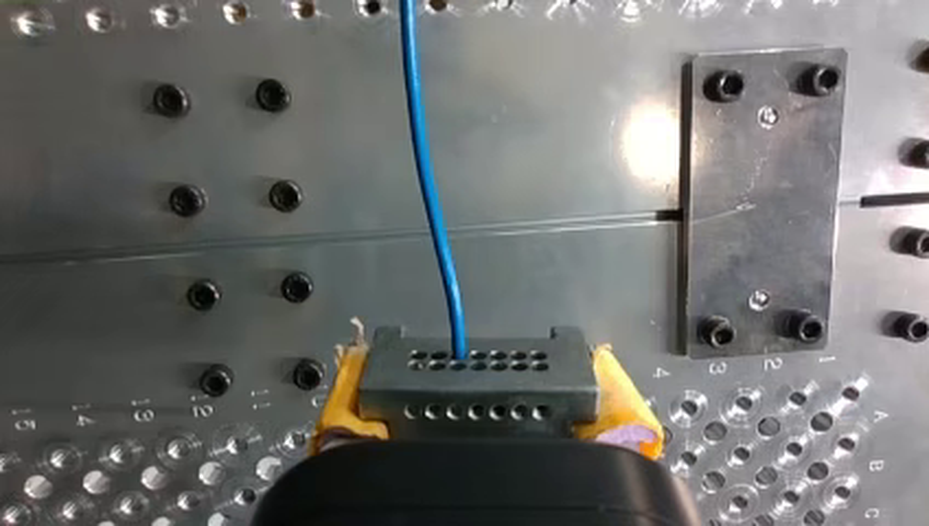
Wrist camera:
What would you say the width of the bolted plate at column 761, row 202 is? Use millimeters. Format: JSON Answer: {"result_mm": 51}
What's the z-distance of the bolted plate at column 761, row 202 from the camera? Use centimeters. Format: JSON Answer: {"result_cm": 21.7}
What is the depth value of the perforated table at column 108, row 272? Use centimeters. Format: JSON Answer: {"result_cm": 21.4}
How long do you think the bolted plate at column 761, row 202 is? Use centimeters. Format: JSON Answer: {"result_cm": 9.9}
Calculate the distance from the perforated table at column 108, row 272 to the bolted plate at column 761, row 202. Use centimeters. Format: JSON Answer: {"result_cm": 21.3}
